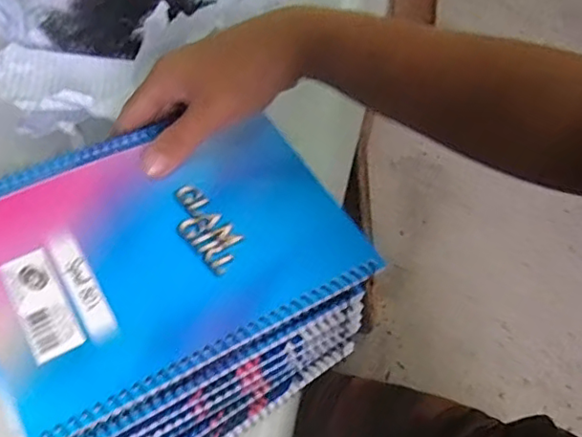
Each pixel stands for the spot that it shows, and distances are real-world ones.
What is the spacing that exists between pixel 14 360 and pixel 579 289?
135.9cm

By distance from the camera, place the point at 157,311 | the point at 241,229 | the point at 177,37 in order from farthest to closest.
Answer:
the point at 177,37 → the point at 241,229 → the point at 157,311

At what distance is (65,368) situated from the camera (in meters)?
0.27

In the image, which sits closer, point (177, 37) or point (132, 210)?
point (132, 210)

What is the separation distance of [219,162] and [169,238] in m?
0.06

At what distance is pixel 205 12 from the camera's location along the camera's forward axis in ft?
1.60

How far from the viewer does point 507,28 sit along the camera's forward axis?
219.1 centimetres

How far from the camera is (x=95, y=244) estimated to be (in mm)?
312

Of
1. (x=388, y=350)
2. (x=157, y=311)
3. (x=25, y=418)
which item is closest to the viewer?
(x=25, y=418)

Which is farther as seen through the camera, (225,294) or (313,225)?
(313,225)

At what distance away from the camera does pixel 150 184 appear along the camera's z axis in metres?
0.34

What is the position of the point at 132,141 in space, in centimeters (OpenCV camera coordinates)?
(-10.1, -4.8, 36.7)

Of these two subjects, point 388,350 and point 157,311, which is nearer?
point 157,311

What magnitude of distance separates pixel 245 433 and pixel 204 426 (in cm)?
2.8

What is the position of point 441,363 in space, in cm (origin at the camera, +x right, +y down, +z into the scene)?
(32.6, 31.7, 124.0)

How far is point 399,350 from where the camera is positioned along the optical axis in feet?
4.10

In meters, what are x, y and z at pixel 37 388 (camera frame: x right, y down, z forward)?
(-0.120, 0.080, 0.264)

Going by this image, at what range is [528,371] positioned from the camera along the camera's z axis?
1235mm

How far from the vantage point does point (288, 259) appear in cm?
31.6

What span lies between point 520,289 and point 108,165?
1.23m

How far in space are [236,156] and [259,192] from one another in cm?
2.8

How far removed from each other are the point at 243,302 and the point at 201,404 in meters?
0.07

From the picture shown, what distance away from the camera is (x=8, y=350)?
276 mm
